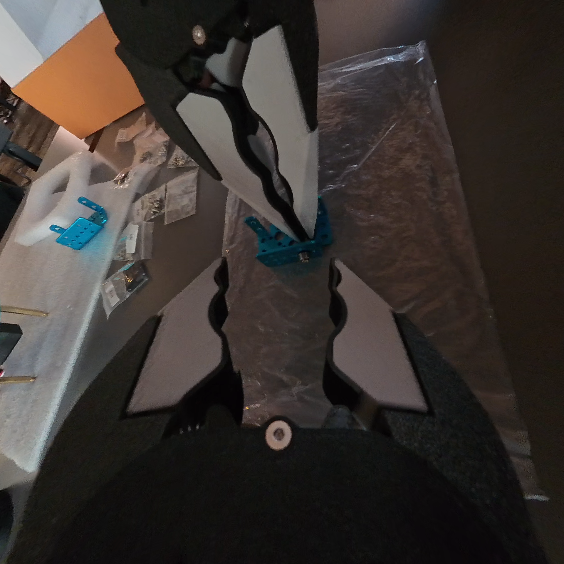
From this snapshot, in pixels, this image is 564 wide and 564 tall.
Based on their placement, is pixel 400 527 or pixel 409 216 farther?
pixel 409 216

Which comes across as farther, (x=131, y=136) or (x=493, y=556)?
(x=131, y=136)

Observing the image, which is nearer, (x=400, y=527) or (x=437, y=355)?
(x=400, y=527)

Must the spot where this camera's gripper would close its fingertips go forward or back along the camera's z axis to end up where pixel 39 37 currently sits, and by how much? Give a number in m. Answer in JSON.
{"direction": "forward", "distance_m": 0.207}

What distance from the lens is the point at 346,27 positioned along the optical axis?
9.01 inches

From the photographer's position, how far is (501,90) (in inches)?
6.08

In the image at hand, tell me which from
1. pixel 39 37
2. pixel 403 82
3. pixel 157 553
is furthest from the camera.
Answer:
pixel 39 37

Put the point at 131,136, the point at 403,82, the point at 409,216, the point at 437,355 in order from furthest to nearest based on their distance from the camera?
the point at 131,136
the point at 403,82
the point at 409,216
the point at 437,355

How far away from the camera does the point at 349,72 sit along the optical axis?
210 millimetres

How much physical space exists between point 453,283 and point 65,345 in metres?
0.343

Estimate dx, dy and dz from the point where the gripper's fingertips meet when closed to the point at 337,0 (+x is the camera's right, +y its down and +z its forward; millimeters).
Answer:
(58, -278, 93)

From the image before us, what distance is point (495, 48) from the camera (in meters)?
0.165

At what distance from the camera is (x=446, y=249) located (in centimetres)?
14.0

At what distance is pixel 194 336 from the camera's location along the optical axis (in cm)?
8.1

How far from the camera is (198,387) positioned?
0.065m

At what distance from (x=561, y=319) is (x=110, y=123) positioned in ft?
1.803

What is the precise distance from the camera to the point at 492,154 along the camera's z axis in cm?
14.6

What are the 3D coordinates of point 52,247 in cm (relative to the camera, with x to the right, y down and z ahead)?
(-30.7, -4.6, 31.6)

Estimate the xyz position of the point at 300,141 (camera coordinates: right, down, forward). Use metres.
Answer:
(0.010, -0.072, 0.122)

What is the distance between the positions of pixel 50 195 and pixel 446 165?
0.518m

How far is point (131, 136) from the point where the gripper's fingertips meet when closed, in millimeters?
330

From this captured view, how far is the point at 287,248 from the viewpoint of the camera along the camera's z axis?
0.526ft

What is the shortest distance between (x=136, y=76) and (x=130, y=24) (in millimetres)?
19

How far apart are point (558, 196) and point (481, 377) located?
10.6 centimetres

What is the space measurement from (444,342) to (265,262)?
0.396ft

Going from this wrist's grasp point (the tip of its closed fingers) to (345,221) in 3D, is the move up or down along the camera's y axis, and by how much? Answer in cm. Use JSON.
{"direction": "up", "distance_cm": 2.9}

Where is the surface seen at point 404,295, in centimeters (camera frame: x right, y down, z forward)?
(7.3, 0.8, 14.2)
